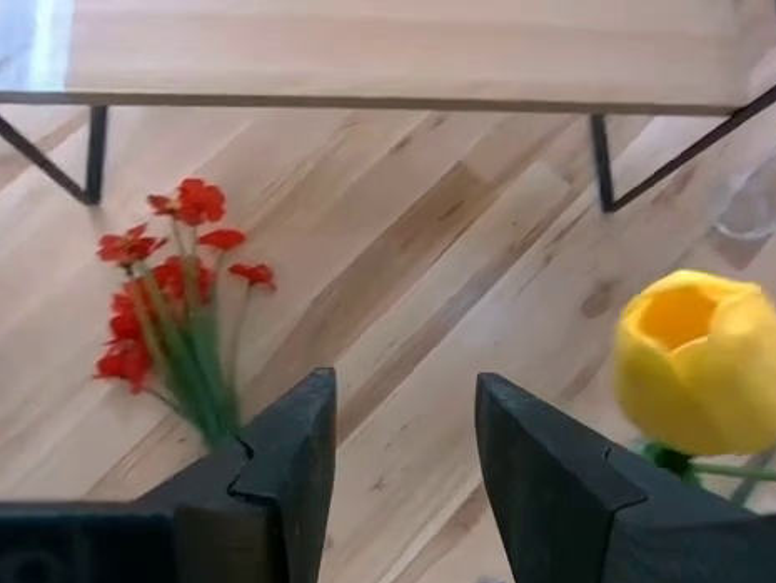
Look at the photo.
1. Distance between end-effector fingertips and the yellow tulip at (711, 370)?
That's about 2.1 in.
